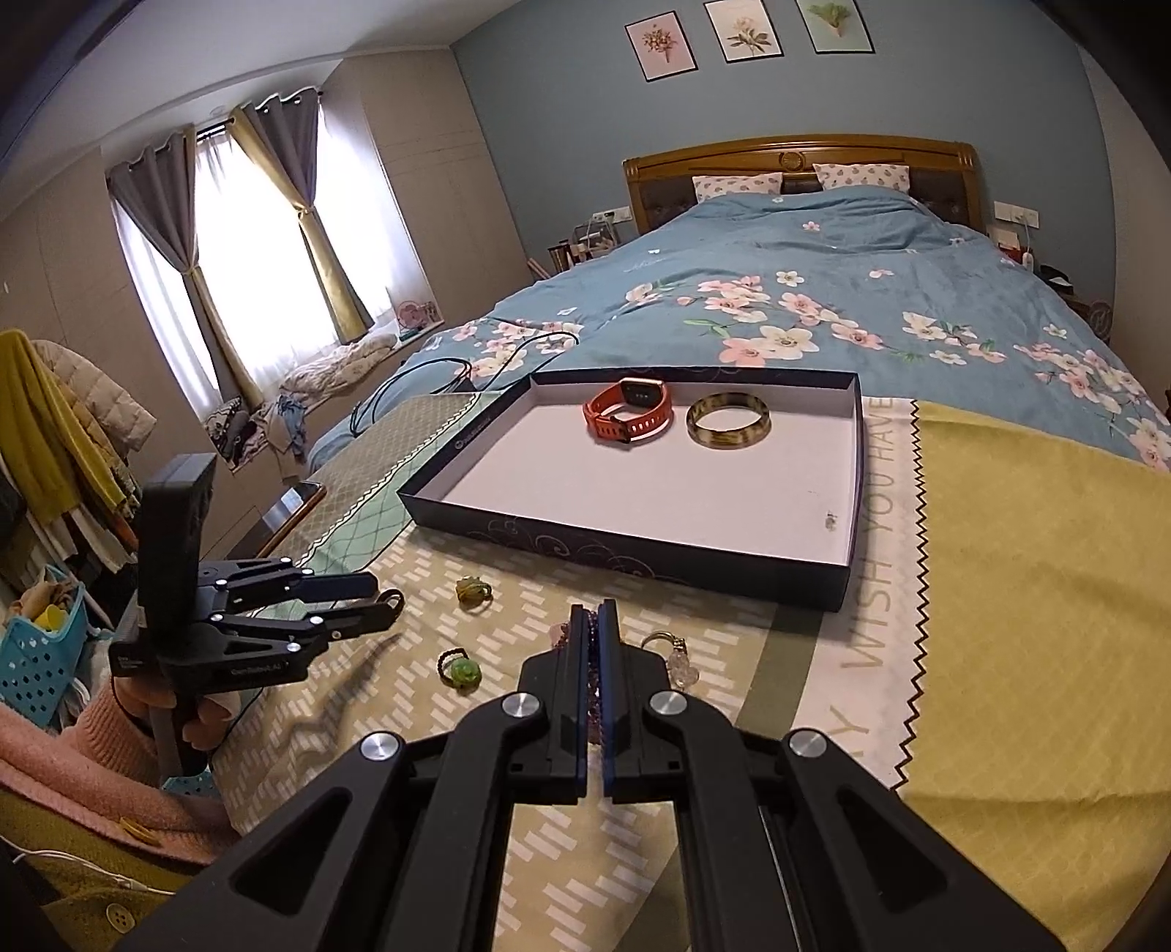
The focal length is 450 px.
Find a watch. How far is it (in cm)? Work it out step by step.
Location: (644, 395)
Endpoints: (588, 424), (669, 394)
Apparent span = √((669 − 588)² + (424 − 394)²) = 86 px
True span ≈ 7.0 cm
Depth = focal length × true span / apparent span = 450 × 7.0 / 86 = 36.6 cm
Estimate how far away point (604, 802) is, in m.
0.15
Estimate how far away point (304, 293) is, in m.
1.98
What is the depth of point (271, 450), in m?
1.71
